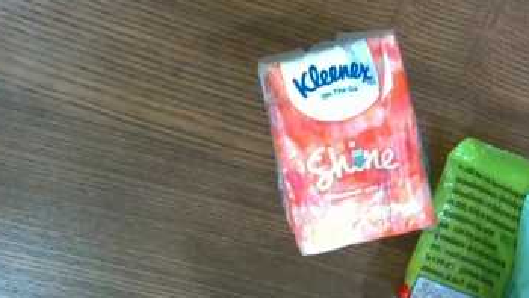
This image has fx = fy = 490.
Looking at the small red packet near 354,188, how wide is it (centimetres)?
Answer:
5.0
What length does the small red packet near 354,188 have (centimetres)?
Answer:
7.3
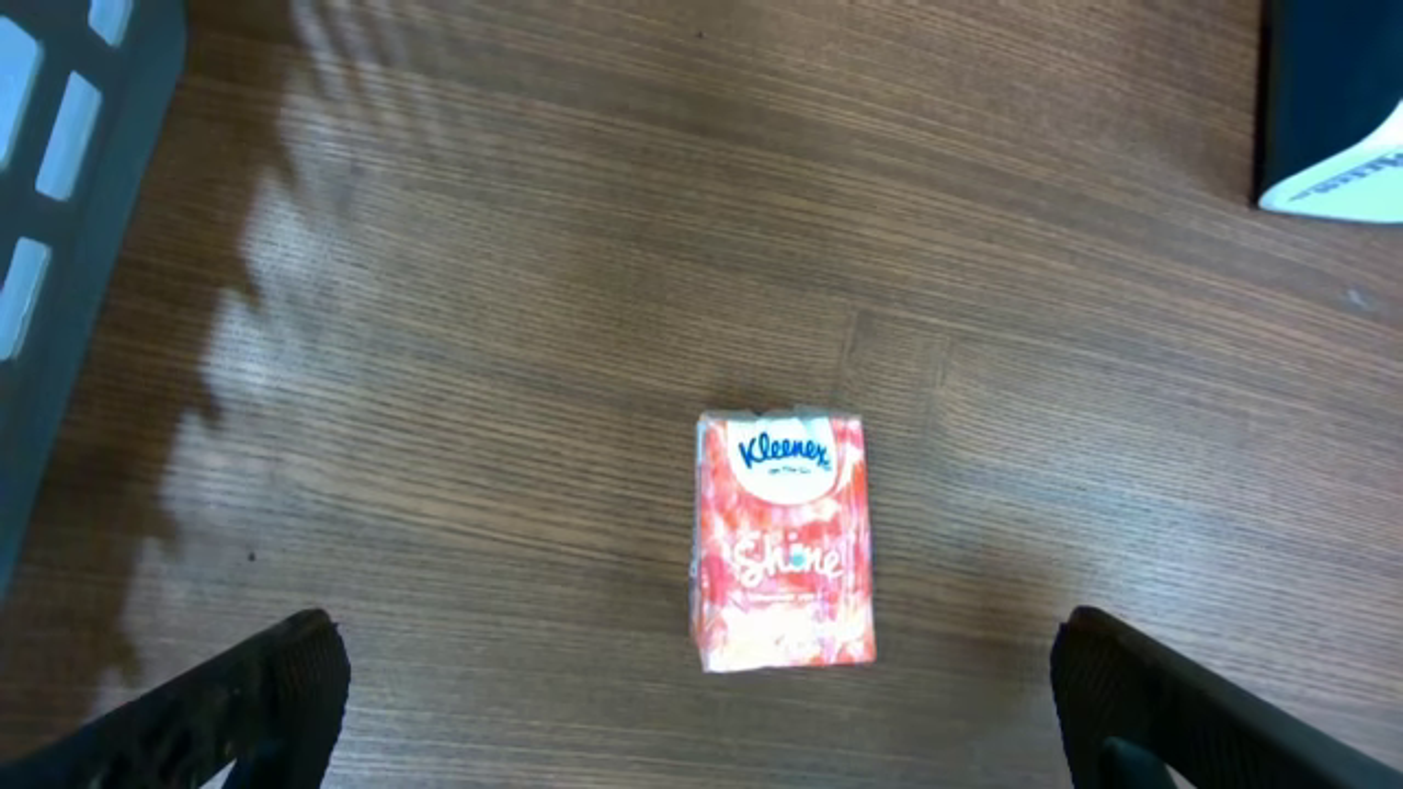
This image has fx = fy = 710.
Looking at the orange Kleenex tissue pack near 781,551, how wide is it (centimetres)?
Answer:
5.1
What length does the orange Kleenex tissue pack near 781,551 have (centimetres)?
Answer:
7.4
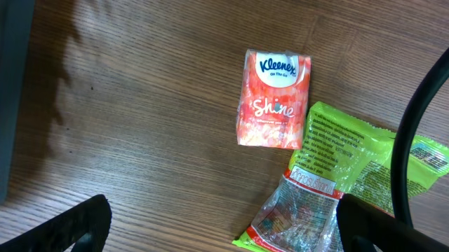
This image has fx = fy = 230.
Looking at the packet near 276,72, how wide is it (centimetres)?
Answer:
5.1
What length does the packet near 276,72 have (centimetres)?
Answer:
7.3
